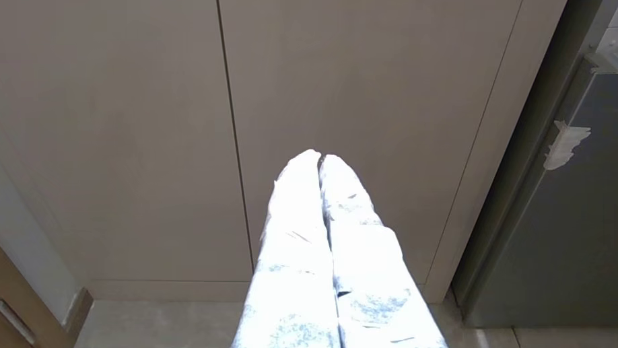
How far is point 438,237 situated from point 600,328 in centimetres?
54.5

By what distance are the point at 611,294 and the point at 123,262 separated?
3.934 feet

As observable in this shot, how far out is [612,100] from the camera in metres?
0.693

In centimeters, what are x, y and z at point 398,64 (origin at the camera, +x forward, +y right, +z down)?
(75.1, 14.7, -18.1)

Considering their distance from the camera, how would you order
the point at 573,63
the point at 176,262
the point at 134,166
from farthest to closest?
the point at 176,262 → the point at 134,166 → the point at 573,63

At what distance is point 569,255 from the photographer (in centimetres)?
95.3

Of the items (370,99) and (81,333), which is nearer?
(370,99)

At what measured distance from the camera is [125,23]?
2.236ft

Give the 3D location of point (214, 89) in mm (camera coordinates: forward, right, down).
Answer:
(770, -168, -149)

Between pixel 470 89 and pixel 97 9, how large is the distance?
0.626m

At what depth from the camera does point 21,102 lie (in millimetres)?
762

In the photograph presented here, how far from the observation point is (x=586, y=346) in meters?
1.155

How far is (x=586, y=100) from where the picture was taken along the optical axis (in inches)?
27.34

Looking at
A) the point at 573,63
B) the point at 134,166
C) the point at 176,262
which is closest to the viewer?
the point at 573,63

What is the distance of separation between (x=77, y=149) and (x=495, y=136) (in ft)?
2.662

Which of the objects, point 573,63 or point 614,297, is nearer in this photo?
point 573,63

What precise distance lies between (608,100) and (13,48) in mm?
938

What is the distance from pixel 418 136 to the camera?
85.1 cm

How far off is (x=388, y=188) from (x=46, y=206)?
763 mm

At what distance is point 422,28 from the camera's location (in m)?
0.711

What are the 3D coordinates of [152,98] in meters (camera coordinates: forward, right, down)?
(0.777, -0.283, -0.135)

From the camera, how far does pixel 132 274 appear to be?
114.7cm

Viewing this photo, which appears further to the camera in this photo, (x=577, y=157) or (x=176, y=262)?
(x=176, y=262)
